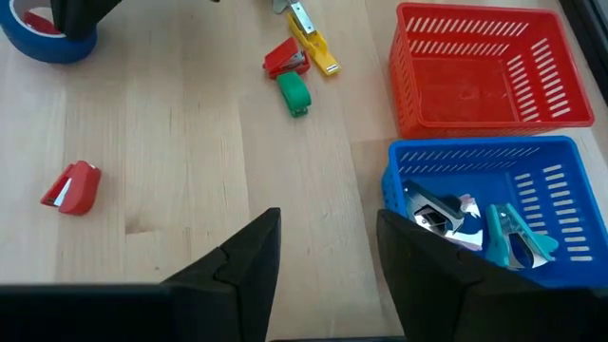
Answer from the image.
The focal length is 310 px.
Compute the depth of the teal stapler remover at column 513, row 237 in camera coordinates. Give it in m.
Somewhere near 0.249 m.
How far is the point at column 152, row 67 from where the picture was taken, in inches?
I'd say 10.7 in.
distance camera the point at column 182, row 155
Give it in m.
About 0.253 m.
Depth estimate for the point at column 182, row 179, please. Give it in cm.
24.8 cm from the camera.
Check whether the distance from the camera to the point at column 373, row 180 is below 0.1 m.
No.
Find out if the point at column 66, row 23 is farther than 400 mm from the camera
No.
